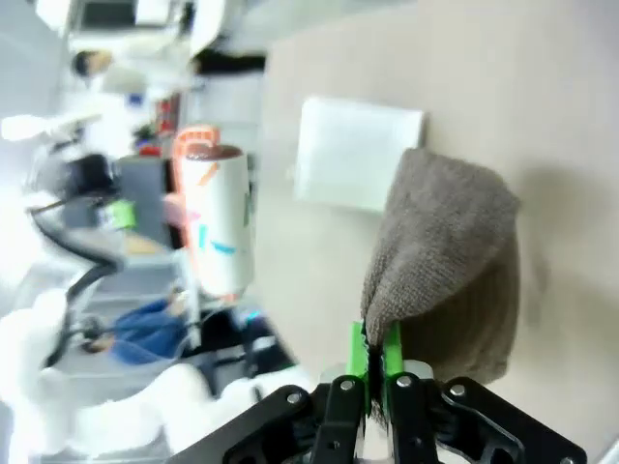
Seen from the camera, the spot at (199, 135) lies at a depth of 22 centimetres.
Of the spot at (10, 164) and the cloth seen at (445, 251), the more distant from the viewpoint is the spot at (10, 164).
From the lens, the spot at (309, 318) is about 58 centimetres away.
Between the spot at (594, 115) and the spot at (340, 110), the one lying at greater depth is the spot at (340, 110).
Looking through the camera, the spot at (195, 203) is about 23 centimetres away.
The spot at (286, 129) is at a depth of 61 centimetres.
